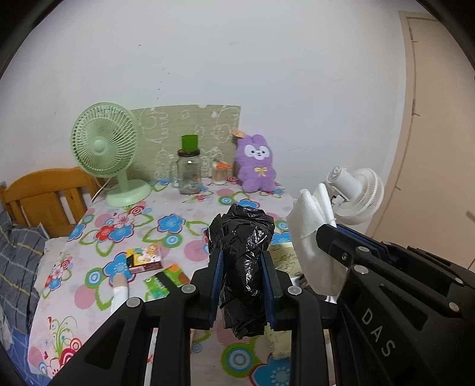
**With +z pointing forward from the camera, does the purple plush toy at pixel [256, 175] have the greater z coordinate compared with the green desk fan at pixel [104, 131]?**
yes

**Which direction, left or right as seen by the camera, moves the green desk fan at pixel [104, 131] horizontally farther from the purple plush toy at pixel [256, 175]?**
left

**To nest the purple plush toy at pixel [256, 175] onto the green desk fan at pixel [104, 131], which horizontal direction must the purple plush toy at pixel [256, 175] move as the camera sees it: left or right?**
left

**Starting at the camera, which would the arm touch after the longer straight move, the green desk fan at pixel [104, 131] or the purple plush toy at pixel [256, 175]?**
the purple plush toy

